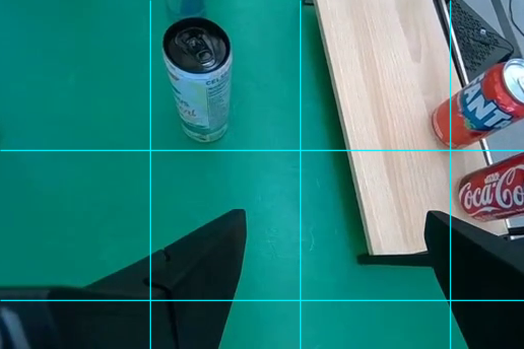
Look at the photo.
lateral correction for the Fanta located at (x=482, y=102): right
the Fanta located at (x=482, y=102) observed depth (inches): 14
